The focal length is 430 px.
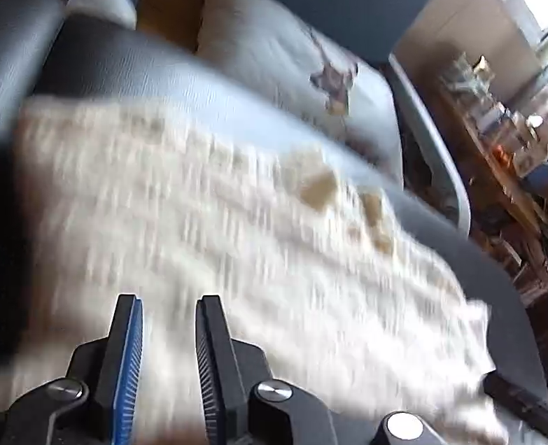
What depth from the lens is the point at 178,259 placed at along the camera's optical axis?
0.189 meters

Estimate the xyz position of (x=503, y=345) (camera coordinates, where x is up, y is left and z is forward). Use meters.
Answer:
(-0.174, -0.337, 0.540)

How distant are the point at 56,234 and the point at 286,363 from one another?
0.120m

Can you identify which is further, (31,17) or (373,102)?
(373,102)

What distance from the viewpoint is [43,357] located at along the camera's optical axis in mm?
129

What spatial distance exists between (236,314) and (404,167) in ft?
2.664

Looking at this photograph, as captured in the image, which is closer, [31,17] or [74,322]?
[74,322]

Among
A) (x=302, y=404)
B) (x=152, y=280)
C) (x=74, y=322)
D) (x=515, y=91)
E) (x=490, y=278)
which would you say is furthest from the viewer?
(x=515, y=91)

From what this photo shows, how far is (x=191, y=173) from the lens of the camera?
0.226 m

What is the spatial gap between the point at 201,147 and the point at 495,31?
4.963 feet

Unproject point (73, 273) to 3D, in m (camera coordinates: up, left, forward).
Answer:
(-0.021, 0.075, 0.151)

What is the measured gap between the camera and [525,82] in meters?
1.512

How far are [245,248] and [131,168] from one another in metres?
0.071

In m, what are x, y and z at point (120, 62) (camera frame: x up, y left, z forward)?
(0.111, 0.103, 0.271)

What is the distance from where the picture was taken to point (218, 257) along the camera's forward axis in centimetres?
20.7

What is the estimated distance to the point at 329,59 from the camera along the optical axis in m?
0.772

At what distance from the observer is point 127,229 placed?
0.179 meters

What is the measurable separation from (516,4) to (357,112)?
3.422 ft

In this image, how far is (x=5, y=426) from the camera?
0.203 ft

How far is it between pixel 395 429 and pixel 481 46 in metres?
1.613

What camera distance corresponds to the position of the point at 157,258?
18.1cm

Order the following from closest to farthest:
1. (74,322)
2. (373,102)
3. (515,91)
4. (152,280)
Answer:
(74,322), (152,280), (373,102), (515,91)

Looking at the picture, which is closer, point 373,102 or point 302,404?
point 302,404
